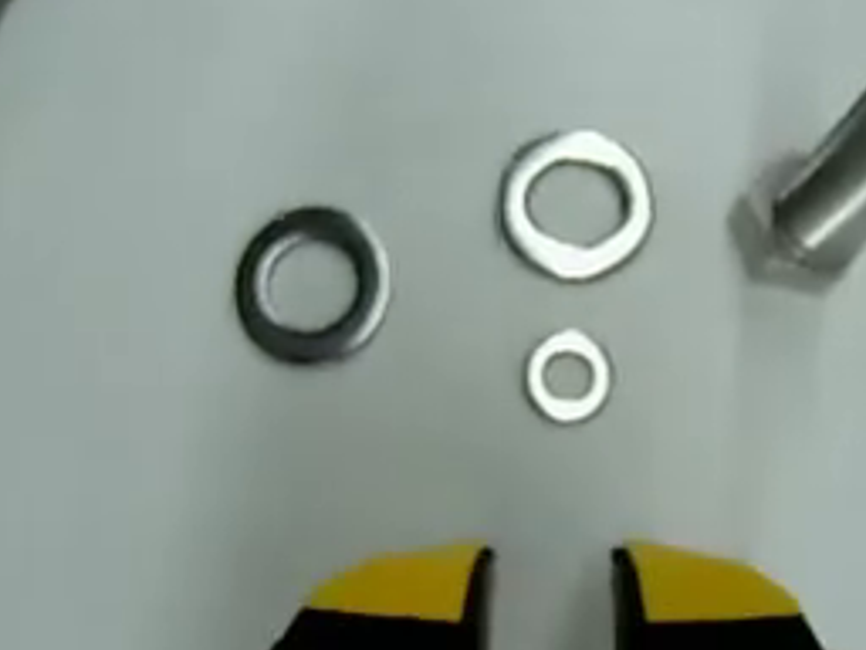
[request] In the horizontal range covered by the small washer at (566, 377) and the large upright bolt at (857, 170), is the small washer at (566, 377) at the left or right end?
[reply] Left
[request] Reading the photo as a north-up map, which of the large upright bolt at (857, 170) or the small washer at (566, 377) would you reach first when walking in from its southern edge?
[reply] The small washer
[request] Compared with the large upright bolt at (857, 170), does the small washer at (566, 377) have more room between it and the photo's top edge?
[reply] Yes
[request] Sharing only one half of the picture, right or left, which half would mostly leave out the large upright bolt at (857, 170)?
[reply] Left
